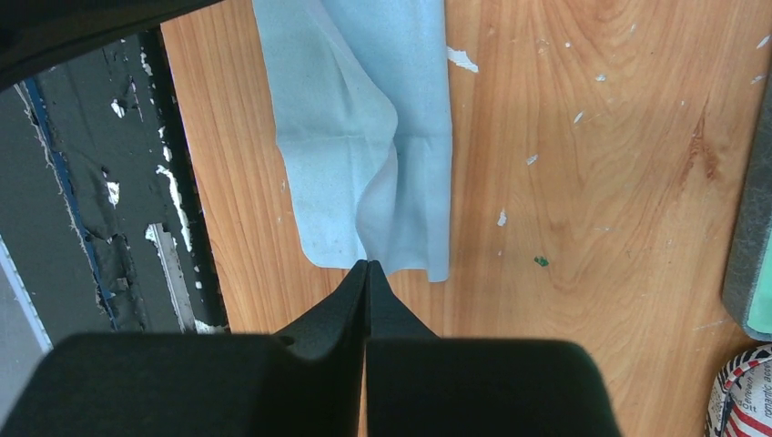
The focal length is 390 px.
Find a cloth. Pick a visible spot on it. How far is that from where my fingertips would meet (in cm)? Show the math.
Where the fingertips would meet: at (366, 267), depth ≈ 14.9 cm
Cloth: at (355, 55), depth ≈ 14.3 cm
Ahead = object depth - fingertip depth = 14.3 - 14.9 = -0.6 cm
Right of the fingertips ≈ -0.4 cm
Down from the fingertips ≈ -7.8 cm
Distance = sqrt(ahead^2 + right^2 + down^2) = sqrt((-0.6)^2 + (-0.4)^2 + (-7.8)^2) = 7.8 cm
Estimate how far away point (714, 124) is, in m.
0.131
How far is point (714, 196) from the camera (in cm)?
14.0
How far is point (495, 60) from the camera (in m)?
0.137
